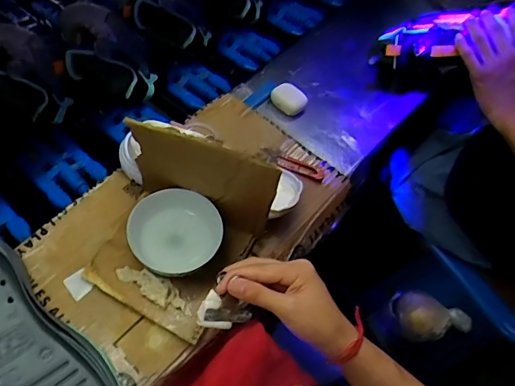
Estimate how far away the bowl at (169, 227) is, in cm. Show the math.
Edge pixels: (126, 232), (223, 232)
Real size ≈ 12.0 cm
Size in the image = 223 - 126 = 97 px
Focal length ≈ 430 px
Distance = focal length × real size / size in the image = 430 × 12.0 / 97 = 53.2 cm
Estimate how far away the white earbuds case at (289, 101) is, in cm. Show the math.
Edge pixels: (274, 87), (302, 110)
Real size ≈ 6.0 cm
Size in the image = √((302 - 274)² + (110 - 87)²) = 36 px
Distance = focal length × real size / size in the image = 430 × 6.0 / 36 = 71.7 cm
